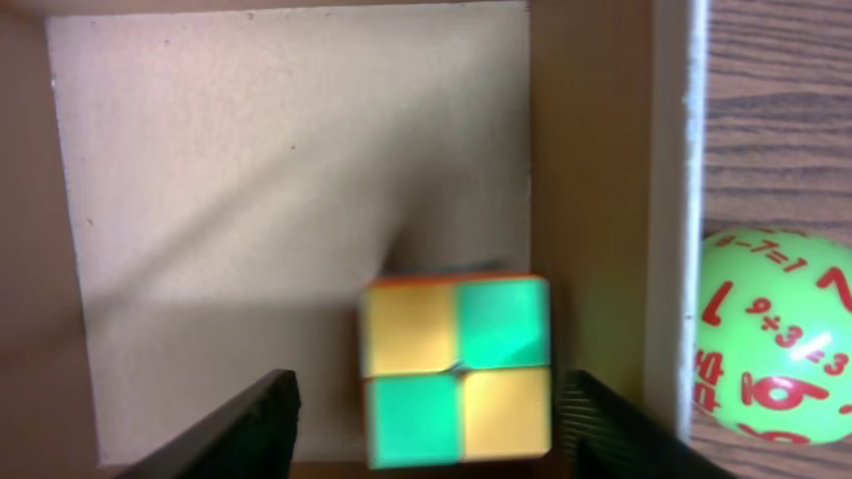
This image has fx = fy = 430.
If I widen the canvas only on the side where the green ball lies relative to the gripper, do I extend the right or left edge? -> right
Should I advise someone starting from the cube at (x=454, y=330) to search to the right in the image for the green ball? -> yes
